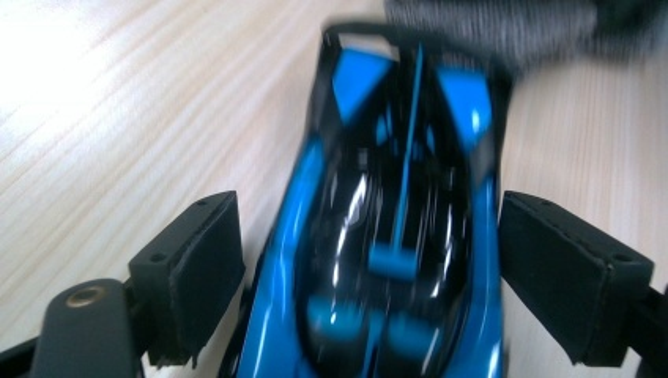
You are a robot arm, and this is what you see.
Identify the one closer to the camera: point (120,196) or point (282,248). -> point (282,248)
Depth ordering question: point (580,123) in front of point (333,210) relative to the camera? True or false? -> false
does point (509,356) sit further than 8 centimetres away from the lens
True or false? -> true
